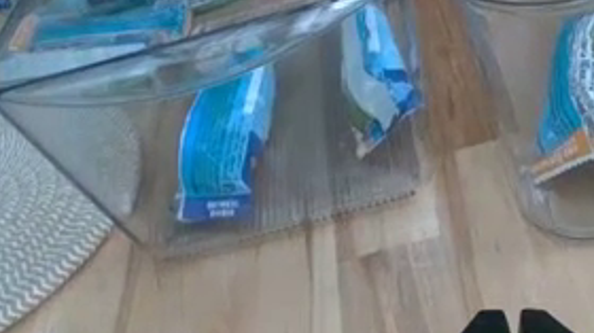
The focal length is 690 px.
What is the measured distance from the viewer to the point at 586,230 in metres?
0.244

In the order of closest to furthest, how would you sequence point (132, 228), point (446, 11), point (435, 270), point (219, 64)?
1. point (219, 64)
2. point (435, 270)
3. point (132, 228)
4. point (446, 11)

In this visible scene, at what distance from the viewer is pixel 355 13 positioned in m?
0.232

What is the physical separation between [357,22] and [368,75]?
0.073 feet

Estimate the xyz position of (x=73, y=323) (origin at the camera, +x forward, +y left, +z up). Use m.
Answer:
(0.305, 0.091, -0.066)

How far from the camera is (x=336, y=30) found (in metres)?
0.236

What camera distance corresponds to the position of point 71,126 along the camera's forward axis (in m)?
0.250

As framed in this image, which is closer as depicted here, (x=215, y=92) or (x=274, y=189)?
(x=215, y=92)

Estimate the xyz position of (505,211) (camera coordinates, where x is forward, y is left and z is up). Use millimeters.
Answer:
(269, -84, -18)

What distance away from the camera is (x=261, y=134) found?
0.262 meters

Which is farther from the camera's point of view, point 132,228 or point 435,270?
point 132,228

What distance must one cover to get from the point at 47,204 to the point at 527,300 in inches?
9.84

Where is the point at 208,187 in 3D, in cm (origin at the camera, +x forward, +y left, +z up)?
(27.9, 3.3, -0.9)

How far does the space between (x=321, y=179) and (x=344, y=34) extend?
6.9cm

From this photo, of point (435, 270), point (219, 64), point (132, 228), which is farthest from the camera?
point (132, 228)

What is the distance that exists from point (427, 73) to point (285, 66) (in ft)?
0.461

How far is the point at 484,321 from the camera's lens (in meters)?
0.093

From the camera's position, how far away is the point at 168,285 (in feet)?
0.991

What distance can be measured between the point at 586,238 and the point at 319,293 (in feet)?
0.345

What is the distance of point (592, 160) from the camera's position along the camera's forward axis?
0.250 m

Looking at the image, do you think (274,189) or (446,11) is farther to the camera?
(446,11)

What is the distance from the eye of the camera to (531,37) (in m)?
0.187

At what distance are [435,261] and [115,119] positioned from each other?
0.409ft
